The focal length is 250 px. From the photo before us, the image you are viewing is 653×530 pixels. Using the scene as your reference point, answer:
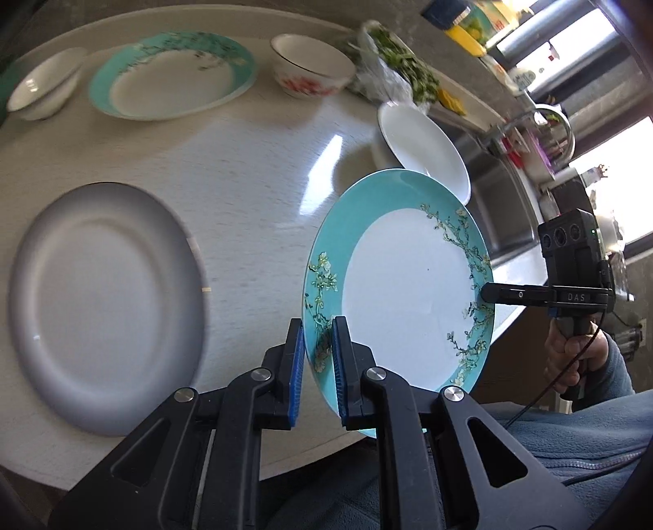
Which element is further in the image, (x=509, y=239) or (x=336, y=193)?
(x=509, y=239)

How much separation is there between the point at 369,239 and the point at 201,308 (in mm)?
144

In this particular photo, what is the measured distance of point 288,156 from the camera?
0.279 metres

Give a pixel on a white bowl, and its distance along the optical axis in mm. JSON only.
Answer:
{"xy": [424, 147], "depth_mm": 347}

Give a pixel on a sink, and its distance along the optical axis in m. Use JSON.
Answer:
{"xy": [502, 191], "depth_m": 0.939}

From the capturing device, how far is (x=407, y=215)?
0.169 metres

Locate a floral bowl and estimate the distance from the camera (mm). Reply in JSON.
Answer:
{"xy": [312, 65], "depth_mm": 305}

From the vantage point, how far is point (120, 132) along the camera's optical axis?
0.631 feet

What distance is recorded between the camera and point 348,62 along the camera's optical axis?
0.946 ft

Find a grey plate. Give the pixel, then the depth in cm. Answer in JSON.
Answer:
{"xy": [106, 306], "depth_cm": 16.0}

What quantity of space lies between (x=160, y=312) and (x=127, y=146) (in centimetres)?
18.9

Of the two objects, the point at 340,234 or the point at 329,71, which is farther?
the point at 329,71

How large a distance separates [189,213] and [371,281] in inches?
6.90

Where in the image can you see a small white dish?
(42, 87)

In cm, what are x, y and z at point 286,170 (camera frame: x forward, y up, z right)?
(27.3, 11.4, -3.7)

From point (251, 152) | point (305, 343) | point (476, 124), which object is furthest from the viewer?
point (476, 124)

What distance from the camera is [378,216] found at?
15.8 centimetres

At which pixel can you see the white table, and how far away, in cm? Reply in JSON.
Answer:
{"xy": [244, 175], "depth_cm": 25.0}

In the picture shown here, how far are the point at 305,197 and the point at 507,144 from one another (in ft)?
3.329

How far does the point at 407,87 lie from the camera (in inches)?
12.71

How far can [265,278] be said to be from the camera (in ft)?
0.762

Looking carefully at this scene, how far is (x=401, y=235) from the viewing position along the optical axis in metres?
0.167

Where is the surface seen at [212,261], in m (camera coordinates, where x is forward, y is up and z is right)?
(0.213, 0.008, -0.094)
